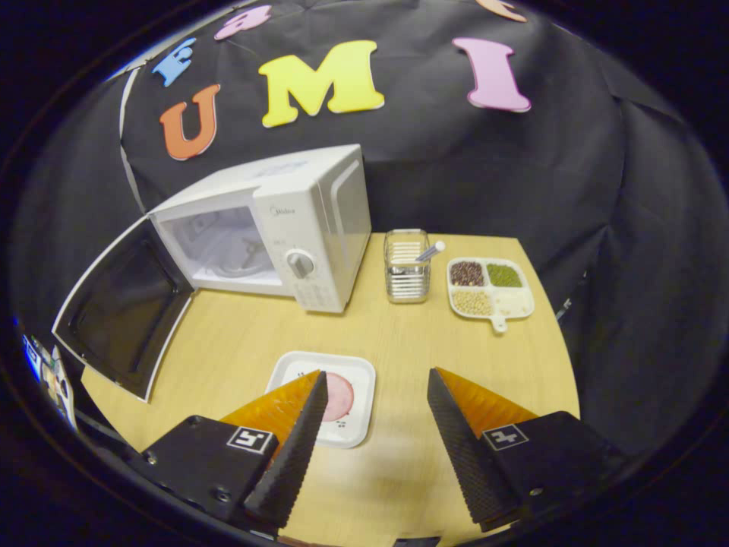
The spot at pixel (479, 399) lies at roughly 3.8 inches from the camera.
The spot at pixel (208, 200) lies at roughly 12.7 inches from the camera.
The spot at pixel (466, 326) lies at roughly 15.3 inches from the camera.
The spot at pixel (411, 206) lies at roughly 26.5 inches from the camera.
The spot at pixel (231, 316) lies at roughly 18.3 inches from the camera.
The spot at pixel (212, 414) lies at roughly 11.1 inches from the camera.
